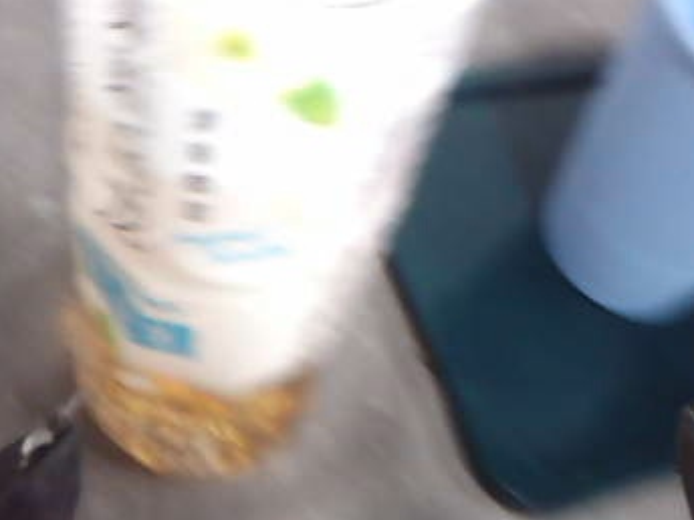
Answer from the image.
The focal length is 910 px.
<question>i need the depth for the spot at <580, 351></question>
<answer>11.8 inches</answer>
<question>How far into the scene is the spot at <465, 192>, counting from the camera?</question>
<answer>12.8 inches</answer>
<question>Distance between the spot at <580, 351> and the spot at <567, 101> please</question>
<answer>4.5 inches</answer>
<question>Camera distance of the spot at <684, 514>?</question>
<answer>11.0 inches</answer>
